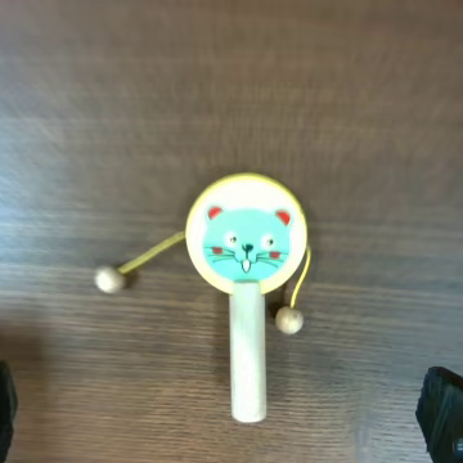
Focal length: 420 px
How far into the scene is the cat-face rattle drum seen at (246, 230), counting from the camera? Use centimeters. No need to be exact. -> Around 18 cm.
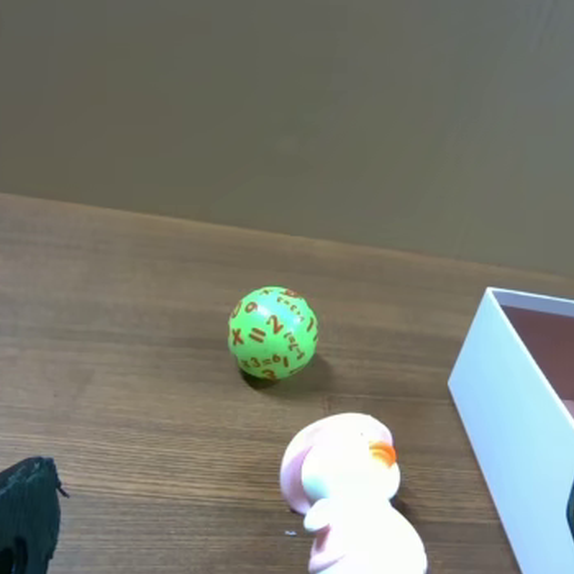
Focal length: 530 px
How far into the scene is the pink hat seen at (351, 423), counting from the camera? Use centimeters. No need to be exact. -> Around 29 cm.
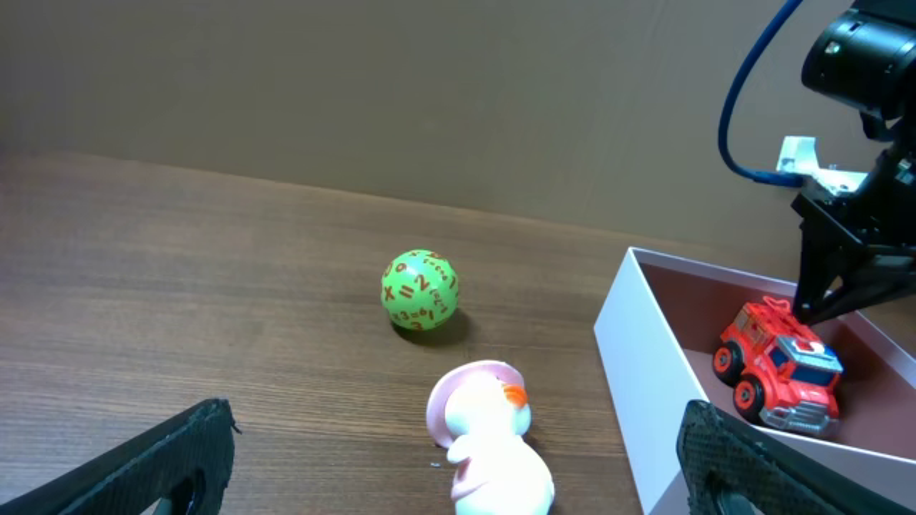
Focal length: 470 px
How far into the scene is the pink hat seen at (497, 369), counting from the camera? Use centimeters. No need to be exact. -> Around 29 cm.
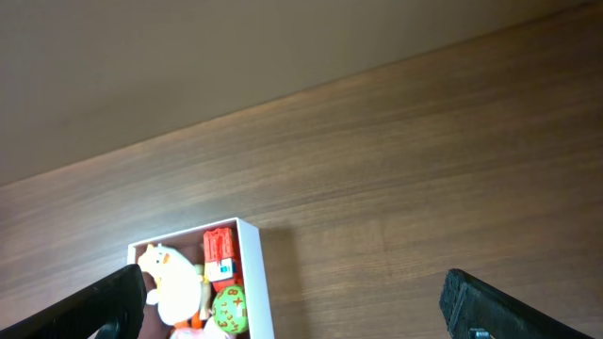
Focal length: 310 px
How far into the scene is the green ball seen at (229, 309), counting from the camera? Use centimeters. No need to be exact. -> Around 41 cm.
